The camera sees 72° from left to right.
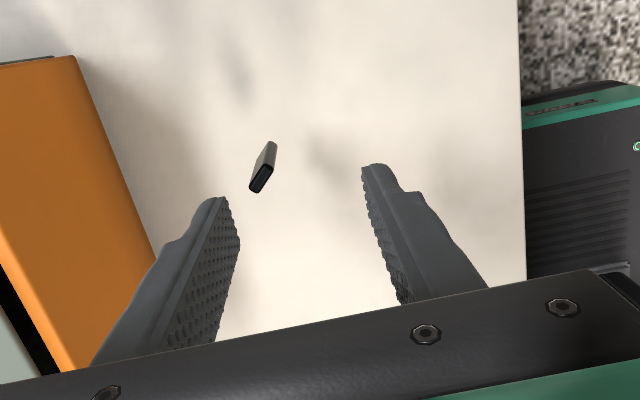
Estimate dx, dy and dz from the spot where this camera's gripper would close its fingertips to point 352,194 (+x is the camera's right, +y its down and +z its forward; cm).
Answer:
(3.0, -0.7, 10.7)

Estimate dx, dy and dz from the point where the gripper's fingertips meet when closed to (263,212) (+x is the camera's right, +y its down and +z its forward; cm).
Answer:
(-2.9, 0.5, 10.9)

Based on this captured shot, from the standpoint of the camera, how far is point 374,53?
0.852 ft

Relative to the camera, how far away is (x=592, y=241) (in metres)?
0.95

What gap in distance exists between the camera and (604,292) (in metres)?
0.07

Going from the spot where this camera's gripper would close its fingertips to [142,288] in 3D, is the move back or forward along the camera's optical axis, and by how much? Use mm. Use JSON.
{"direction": "back", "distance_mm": 64}

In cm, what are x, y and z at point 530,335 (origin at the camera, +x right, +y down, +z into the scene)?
(3.0, 1.9, 6.2)

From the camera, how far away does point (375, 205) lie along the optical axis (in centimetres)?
14.7

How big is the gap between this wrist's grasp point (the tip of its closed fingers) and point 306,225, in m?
0.12

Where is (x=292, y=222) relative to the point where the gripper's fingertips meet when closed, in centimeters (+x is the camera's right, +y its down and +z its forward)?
(-1.0, 1.2, 11.2)

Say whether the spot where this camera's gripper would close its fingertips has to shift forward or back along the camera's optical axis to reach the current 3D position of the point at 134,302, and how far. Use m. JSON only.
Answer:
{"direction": "back", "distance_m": 0.070}

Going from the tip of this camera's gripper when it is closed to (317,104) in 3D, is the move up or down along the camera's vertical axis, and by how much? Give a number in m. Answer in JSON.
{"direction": "up", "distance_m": 0.061}

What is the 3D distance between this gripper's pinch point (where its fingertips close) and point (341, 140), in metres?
0.10

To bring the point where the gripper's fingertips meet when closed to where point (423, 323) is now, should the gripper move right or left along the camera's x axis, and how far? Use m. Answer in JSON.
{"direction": "right", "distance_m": 0.025}

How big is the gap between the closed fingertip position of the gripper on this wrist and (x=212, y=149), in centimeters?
11.3

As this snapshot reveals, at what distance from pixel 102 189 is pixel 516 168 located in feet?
0.84

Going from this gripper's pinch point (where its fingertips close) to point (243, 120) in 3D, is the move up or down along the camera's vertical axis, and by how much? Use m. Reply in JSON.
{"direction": "up", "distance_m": 0.052}

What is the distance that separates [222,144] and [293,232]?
7.5 centimetres

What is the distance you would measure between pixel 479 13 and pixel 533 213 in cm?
76.0

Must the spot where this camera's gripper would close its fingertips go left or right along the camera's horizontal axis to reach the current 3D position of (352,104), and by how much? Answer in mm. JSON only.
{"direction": "right", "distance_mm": 29}
